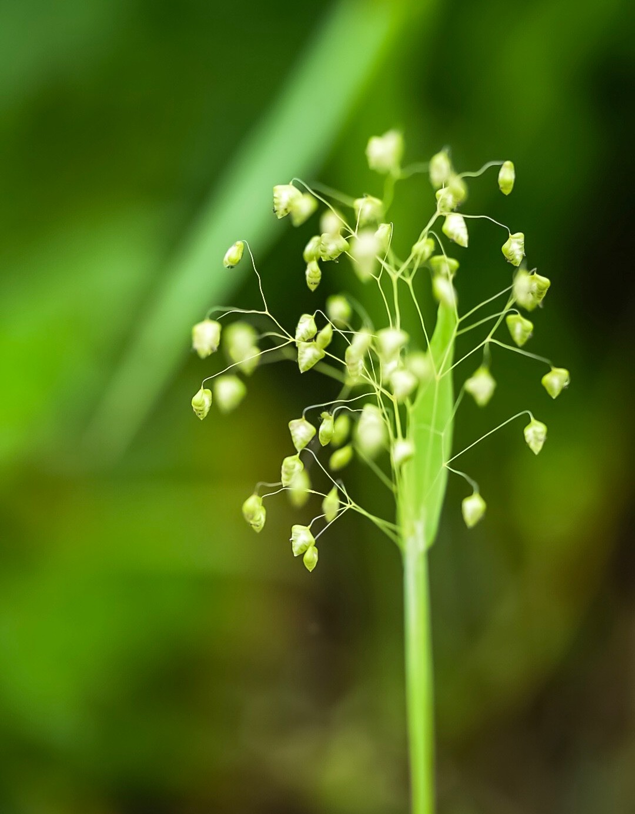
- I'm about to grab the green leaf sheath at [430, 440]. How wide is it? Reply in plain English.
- Something like 0.4 cm.
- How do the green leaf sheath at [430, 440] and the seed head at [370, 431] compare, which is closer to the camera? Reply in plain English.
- The seed head, it seems.
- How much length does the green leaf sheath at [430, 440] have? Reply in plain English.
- It's 2.7 cm long.
